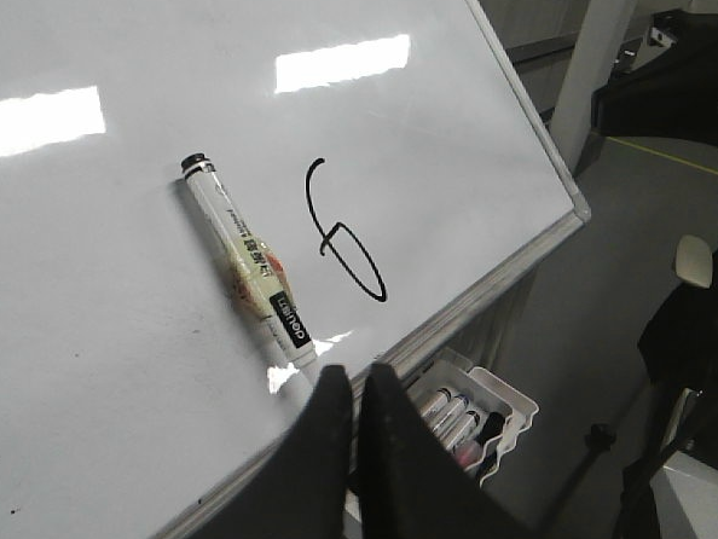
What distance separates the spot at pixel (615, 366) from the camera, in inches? 63.0 in
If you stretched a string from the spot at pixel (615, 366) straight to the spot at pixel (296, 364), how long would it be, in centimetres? 150.3 cm
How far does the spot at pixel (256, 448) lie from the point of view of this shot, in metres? 0.281 m
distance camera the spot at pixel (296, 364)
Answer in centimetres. 29.0 cm
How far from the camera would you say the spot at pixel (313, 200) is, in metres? 0.354 m
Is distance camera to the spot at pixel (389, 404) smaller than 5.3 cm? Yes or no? No
